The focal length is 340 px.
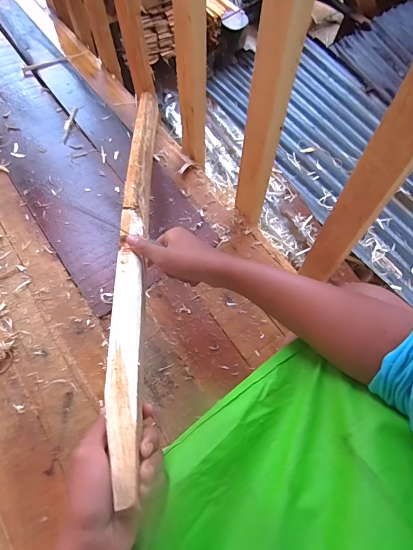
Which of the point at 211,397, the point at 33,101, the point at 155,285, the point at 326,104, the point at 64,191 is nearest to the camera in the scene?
the point at 211,397

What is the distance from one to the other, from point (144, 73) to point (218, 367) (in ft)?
2.163

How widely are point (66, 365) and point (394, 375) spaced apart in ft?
1.596

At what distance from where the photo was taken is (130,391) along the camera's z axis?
326 millimetres

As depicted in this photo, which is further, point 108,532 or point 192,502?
point 192,502

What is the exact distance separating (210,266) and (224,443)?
200mm

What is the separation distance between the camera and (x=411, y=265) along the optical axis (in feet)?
4.294

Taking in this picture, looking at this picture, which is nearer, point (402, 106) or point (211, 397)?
point (402, 106)

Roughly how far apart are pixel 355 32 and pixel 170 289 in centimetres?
179.7

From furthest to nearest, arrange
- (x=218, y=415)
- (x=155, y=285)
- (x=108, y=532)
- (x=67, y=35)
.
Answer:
(x=67, y=35), (x=155, y=285), (x=218, y=415), (x=108, y=532)

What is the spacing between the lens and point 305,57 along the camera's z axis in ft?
5.446

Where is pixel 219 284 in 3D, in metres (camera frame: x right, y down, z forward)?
(0.016, 0.012, 0.438)

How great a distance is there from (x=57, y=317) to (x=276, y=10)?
560 millimetres

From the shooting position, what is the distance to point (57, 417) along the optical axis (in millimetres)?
536

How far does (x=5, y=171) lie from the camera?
2.472 feet

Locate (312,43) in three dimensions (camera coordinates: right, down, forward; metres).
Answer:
(0.506, -1.110, 1.634)

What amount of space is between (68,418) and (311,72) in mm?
1777

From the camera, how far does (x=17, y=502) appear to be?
0.488 metres

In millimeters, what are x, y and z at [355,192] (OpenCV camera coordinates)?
(189, -104, 432)

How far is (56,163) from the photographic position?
29.88 inches

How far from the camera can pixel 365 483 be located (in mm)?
316

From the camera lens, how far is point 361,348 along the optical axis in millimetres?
366

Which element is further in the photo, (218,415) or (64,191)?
(64,191)
